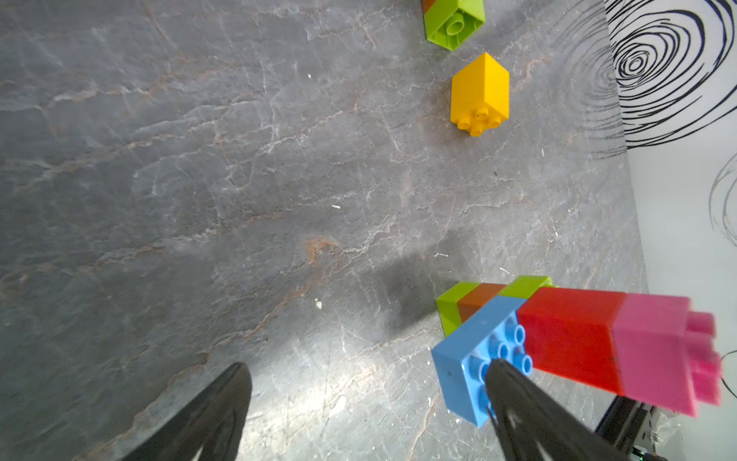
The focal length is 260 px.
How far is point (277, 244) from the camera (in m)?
0.133
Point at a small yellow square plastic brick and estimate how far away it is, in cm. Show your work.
Pixel: (480, 93)
Edge pixels: (451, 94), (508, 95)
Span in pixels = sqrt((508 - 451)^2 + (95 - 94)^2) = 57 px
Actual span ≈ 4.4 cm
Depth = focal length * actual span / span in pixels = 260 * 4.4 / 57 = 20.1 cm
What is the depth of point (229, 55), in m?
0.128
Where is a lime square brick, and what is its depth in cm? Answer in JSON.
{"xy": [446, 301], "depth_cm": 18.3}
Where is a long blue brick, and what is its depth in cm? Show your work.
Pixel: (489, 337)
Edge pixels: (445, 401), (517, 322)
Span in pixels = sqrt((517 - 445)^2 + (401 - 322)^2) = 107 px
Actual span ≈ 5.3 cm
Depth = focal length * actual span / span in pixels = 260 * 5.3 / 107 = 12.9 cm
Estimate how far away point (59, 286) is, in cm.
9.2
